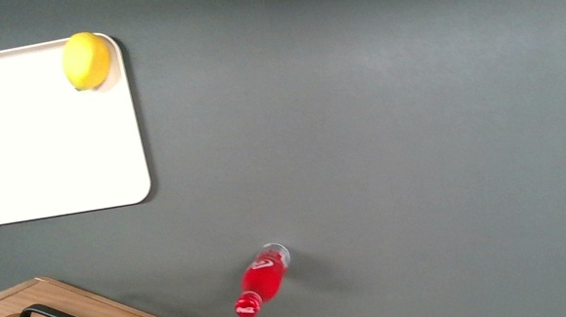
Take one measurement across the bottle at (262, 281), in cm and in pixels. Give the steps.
Actual size ≈ 5.2 cm
Endpoints: (243, 274), (278, 288)
Size in pixels = √((278 − 243)² + (288 − 274)²) = 38 px
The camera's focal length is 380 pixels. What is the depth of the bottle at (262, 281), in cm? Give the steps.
Depth = focal length × actual size ÷ size in pixels = 380 × 5.2 ÷ 38 = 52.0 cm
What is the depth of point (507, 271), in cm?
61.9
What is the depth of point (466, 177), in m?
0.598
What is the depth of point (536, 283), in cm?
62.1
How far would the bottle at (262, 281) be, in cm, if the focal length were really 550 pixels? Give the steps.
Depth = focal length × actual size ÷ size in pixels = 550 × 5.2 ÷ 38 = 75.3 cm
